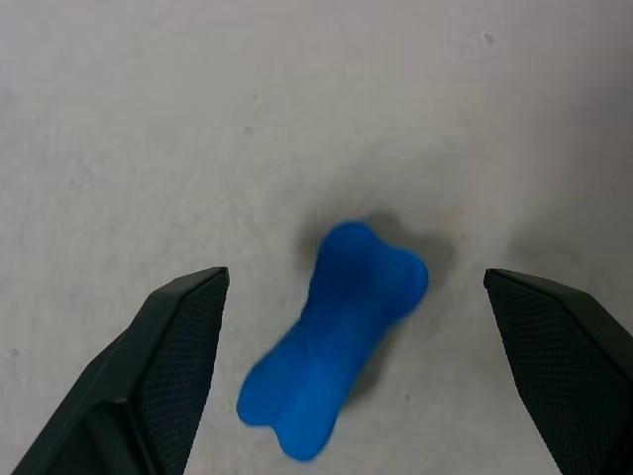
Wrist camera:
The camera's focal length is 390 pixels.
How far is pixel [587, 383] away from pixel [259, 147]? Use centimetres. Answer in JSON. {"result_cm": 10.9}
Say the depth of pixel [247, 282]. Use centimetres. Answer in JSON. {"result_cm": 13.2}
how about pixel [259, 147], is it farther than 10 cm from the camera
Answer in JSON. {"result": true}
I need to know: is pixel [111, 354] nearer the camera than pixel [352, 131] is? Answer in JSON. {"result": true}
